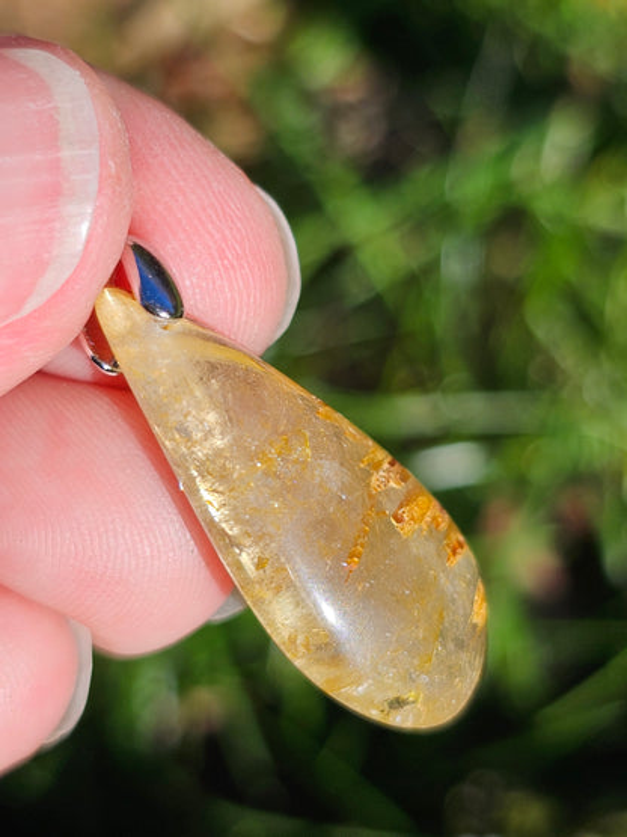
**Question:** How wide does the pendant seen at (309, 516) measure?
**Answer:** 1.1 cm

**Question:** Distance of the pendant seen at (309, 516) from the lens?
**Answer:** 8.4 cm

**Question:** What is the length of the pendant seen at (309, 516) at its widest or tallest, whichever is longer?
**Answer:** 3.0 cm

